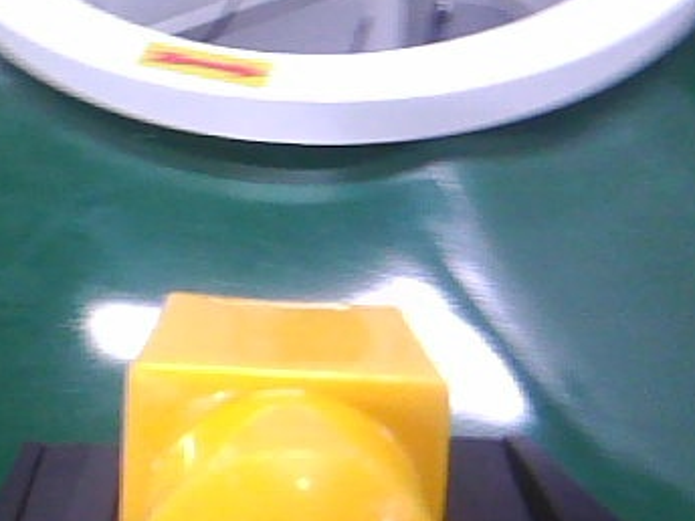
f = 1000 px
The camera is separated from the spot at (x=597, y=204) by 22 in.
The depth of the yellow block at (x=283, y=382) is 4 in.
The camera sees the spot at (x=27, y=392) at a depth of 18 in.
